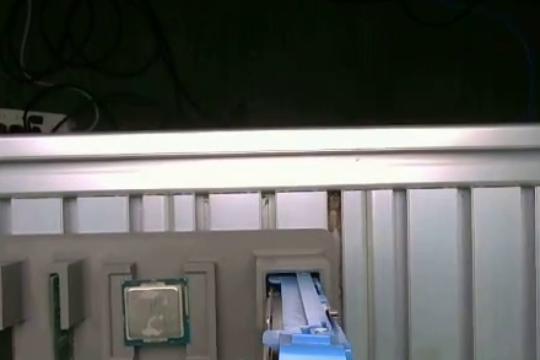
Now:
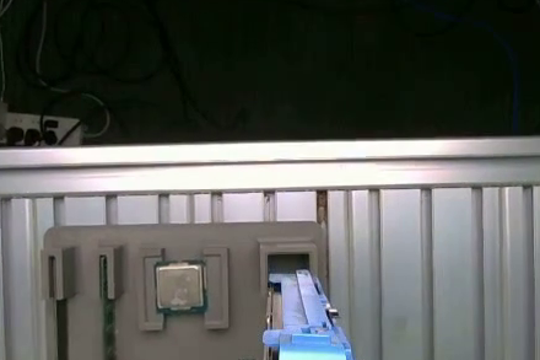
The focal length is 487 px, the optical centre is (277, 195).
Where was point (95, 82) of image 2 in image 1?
[83, 76]
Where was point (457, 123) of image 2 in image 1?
[468, 119]
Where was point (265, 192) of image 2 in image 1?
[263, 192]
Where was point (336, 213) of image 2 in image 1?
[352, 218]
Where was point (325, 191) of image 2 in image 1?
[339, 190]
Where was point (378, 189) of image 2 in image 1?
[405, 189]
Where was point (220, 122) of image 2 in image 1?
[216, 118]
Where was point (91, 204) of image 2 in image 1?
[45, 208]
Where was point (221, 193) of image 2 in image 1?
[208, 194]
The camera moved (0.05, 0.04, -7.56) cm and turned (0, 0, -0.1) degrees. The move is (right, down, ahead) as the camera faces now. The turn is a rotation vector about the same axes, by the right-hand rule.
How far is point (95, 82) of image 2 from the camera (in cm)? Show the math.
In image 1: (83, 76)
Lens distortion: small
With the camera's turn undone = (83, 76) rotated by (0, 0, 0.1) degrees = (83, 76)
Disparity in x = 83 - 95 = -12 px
Pixels from centre = 83 - 277 = -194 px
Depth = (focal length * move right - pixels from centre * move ahead) / disparity = (487 * 0.05 - (-194) * (-7.56)) / (-12) = (24.35 - 1466.64) / (-12) = -1442.29 / (-12) = 120.2 cm
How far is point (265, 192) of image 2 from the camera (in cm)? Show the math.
In image 1: (263, 192)
Lens distortion: small
With the camera's turn undone = (263, 192) rotated by (0, 0, 0.1) degrees = (263, 192)
Disparity in x = 263 - 265 = -2 px, too small to triangulate
Depth by eye ~ 37.1 cm
